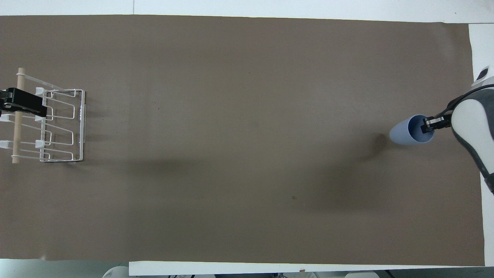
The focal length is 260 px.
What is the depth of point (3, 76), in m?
0.877
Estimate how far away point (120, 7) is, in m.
0.887
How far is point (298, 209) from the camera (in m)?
0.838
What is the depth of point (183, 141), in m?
0.849
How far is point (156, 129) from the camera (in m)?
0.854
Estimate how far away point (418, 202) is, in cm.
83.8
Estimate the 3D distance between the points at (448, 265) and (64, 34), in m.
1.444
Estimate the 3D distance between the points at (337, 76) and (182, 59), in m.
0.519
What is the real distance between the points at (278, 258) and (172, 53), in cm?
74.5
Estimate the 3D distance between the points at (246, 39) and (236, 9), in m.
0.111
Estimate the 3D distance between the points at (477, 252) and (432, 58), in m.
0.634
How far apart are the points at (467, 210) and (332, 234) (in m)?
0.446
